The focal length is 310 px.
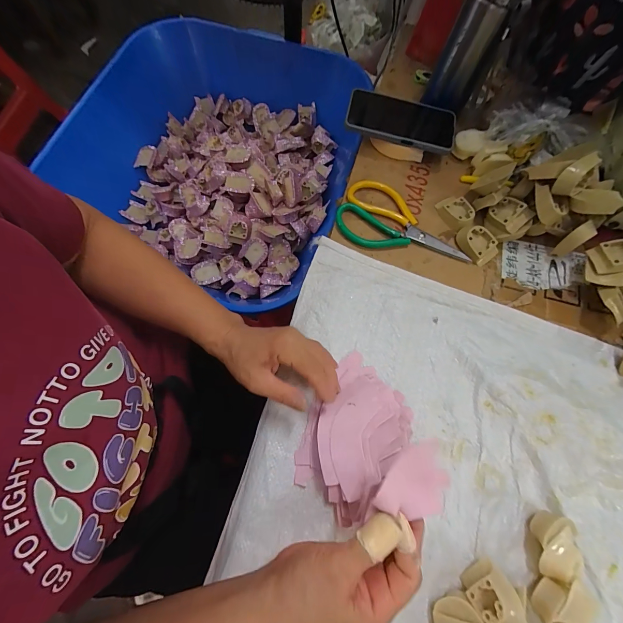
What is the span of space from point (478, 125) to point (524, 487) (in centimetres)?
50.6

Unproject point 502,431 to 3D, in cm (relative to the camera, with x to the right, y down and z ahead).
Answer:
(22.3, 14.0, 36.0)

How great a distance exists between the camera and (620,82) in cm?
39.6

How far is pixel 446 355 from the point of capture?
0.393 m

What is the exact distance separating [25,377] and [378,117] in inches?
24.39

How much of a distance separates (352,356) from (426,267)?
0.537ft

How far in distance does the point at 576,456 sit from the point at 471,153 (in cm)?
42.9

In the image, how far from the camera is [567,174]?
359 millimetres

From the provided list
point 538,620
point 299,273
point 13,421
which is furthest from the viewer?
point 299,273

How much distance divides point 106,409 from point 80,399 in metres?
0.020

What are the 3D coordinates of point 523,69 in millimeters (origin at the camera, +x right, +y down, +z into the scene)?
(314, -358, 455)

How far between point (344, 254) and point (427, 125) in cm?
36.2

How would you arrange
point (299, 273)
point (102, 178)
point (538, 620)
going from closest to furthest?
1. point (538, 620)
2. point (299, 273)
3. point (102, 178)

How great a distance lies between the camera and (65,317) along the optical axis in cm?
20.0

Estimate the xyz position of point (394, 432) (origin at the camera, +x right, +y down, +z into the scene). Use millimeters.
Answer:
(89, 130, 332)

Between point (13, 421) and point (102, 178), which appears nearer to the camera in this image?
point (13, 421)

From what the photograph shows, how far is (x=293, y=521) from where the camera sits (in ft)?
1.070

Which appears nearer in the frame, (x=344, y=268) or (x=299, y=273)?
(x=344, y=268)

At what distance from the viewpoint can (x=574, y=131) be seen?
16.89 inches

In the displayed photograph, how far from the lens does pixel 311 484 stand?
0.336m

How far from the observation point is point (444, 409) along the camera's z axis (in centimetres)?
37.0

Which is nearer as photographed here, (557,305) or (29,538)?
(29,538)

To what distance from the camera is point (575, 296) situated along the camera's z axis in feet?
1.370
